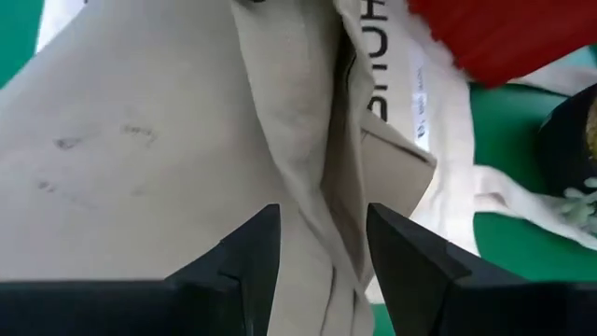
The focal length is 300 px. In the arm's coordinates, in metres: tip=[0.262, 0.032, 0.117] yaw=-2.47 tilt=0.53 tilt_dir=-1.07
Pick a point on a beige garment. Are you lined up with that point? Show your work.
Beige garment: pixel (171, 107)
Going straight down, the gripper lands at: (303, 219)
Error right in the image ≈ -0.089 m
Error up in the image ≈ 0.072 m
Image right, in the arm's axes = (cos(yaw), sin(yaw)) = (cos(-2.47), sin(-2.47)) = (-0.783, -0.622)
Image up, in the arm's axes = (-sin(yaw), cos(yaw)) = (0.622, -0.783)
Move = error right × image right + error up × image up = -0.089 × (-0.783, -0.622) + 0.072 × (0.622, -0.783) = (0.114, -0.001) m
Target = tip + move = (0.262, 0.032) + (0.114, -0.001) = (0.376, 0.031) m
Distance to move = √(0.114² + (-0.001)²) = 0.114 m
Lined up (within 0.02 m)? 0.114 ≥ 0.02, so no
